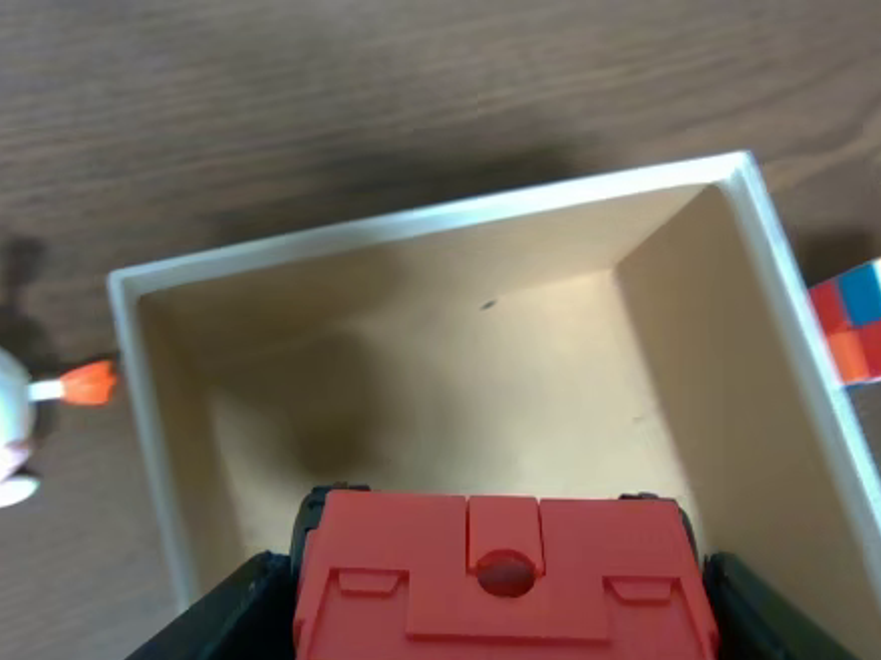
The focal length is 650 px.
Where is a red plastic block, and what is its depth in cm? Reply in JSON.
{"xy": [426, 648], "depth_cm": 7.1}
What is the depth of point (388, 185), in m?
0.28
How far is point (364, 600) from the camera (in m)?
0.07
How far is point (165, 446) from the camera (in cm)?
15.8
